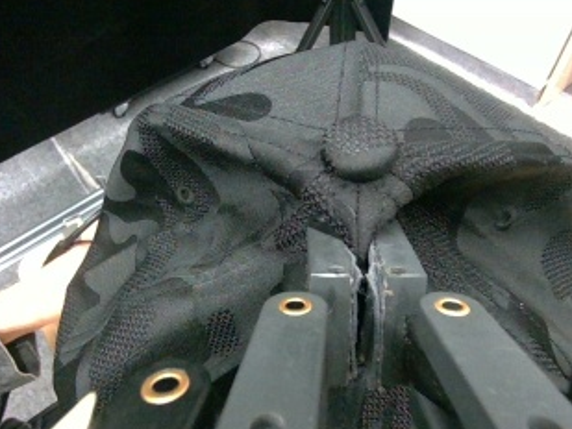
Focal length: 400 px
Compute the depth of the point at (82,74) in camera coordinates. It's roughly 4.7 feet from the lens.
At what distance from the camera does the point at (213,37) appear? Somewhere near 5.6 feet.
What's nearer the camera in this picture, the point at (0,76) or the point at (380,28)? Closer: the point at (0,76)
What's the depth to the point at (54,219)? I'd say 4.5 feet.
